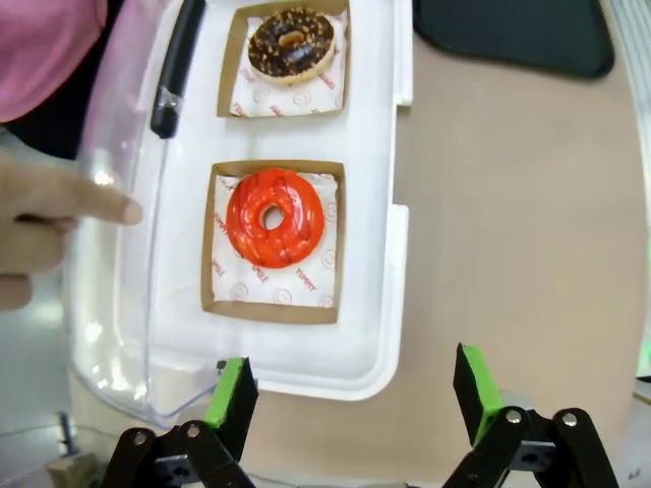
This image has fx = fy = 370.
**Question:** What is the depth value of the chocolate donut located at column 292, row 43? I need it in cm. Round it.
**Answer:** 33 centimetres

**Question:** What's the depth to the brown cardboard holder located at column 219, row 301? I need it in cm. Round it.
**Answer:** 36 centimetres

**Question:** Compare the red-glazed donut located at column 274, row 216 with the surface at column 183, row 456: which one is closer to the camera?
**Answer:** the surface at column 183, row 456

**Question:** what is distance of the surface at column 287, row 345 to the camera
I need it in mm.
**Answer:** 355 millimetres

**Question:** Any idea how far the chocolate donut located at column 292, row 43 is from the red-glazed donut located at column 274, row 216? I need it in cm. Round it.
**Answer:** 18 centimetres

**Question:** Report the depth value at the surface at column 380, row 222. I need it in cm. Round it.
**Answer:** 34 centimetres

